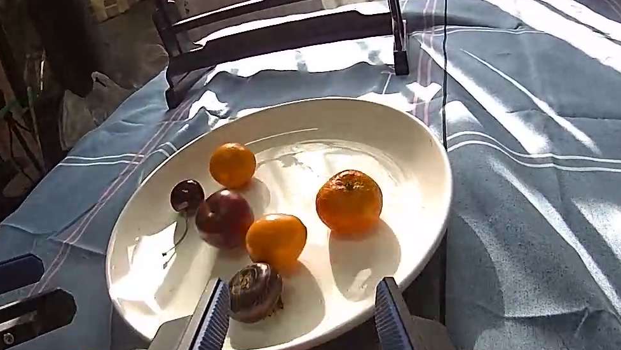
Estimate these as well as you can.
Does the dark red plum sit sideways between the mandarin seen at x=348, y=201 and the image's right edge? no
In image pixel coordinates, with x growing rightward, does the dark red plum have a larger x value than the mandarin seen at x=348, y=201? no
